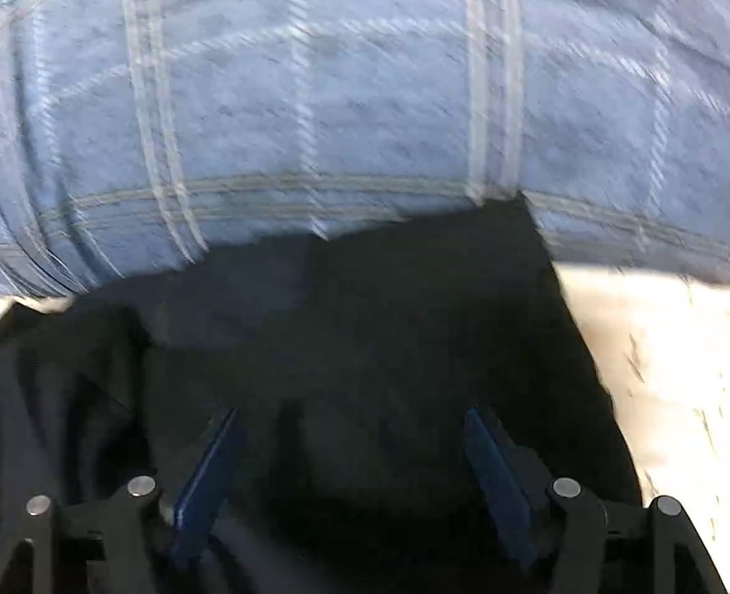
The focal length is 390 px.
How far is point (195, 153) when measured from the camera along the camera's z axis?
0.185m

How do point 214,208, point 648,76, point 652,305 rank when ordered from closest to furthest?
point 648,76 < point 652,305 < point 214,208

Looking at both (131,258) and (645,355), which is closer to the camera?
(645,355)

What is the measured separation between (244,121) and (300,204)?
5.4 centimetres

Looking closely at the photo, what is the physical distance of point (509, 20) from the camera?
0.130 metres

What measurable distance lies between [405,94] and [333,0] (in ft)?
0.187

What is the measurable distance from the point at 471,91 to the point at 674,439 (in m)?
0.183

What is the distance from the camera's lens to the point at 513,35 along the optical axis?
13.3cm

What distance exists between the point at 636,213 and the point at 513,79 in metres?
0.095

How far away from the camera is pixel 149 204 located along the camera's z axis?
0.207m

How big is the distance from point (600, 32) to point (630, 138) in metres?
0.053

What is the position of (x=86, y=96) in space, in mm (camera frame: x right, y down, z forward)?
(-164, -121, 161)

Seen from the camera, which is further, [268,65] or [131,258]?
[131,258]

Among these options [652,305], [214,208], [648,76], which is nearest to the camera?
[648,76]

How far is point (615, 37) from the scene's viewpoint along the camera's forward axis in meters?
0.119

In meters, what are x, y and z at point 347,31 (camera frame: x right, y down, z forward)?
(-0.007, -0.120, 0.144)

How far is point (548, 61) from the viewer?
0.446ft

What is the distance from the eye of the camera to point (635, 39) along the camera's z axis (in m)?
0.116

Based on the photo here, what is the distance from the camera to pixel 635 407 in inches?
5.36

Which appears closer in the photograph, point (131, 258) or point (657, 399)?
point (657, 399)

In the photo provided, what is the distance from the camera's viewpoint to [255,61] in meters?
0.155

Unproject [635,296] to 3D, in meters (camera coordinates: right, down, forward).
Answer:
(0.139, -0.001, 0.163)

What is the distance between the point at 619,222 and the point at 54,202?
36.2 cm
